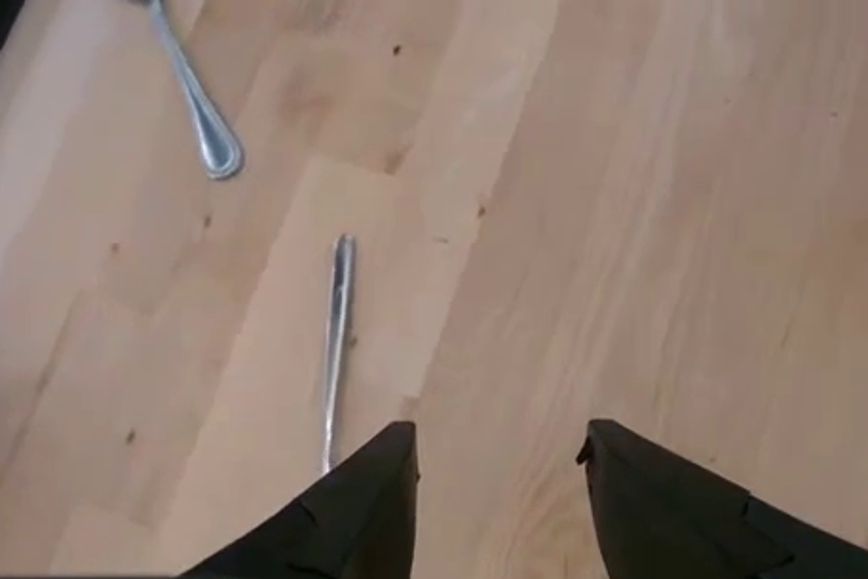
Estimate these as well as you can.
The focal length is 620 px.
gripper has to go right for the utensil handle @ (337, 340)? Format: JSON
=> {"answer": false}
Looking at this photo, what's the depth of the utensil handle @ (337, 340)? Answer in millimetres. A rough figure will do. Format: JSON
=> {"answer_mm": 285}
